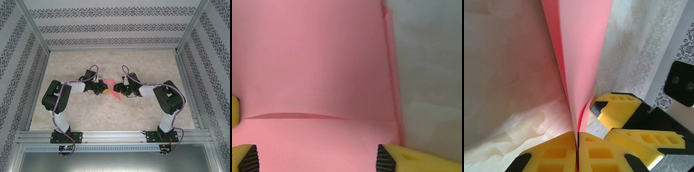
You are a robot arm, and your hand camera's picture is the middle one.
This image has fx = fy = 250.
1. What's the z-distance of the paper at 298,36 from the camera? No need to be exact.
13 centimeters
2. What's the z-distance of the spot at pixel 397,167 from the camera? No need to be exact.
8 centimeters
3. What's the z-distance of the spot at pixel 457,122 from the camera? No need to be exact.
9 centimeters
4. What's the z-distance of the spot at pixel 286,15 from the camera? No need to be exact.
13 centimeters
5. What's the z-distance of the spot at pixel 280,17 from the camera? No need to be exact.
13 centimeters
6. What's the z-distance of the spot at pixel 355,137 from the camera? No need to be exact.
11 centimeters
